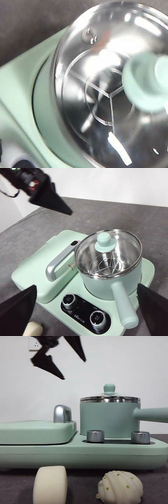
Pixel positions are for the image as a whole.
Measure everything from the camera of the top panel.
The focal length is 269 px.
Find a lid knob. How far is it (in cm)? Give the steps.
Position in the image: (153, 81)
Endpoints: (145, 111), (156, 55)
Span in the image = sqrt((156 - 145)^2 + (111 - 55)^2) = 57 px
Physical span ≈ 4.5 cm
Distance = focal length * physical span / span in the image = 269 * 4.5 / 57 = 21.2 cm
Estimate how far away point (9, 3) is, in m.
0.36
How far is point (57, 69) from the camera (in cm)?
22.0
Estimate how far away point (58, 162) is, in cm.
28.1
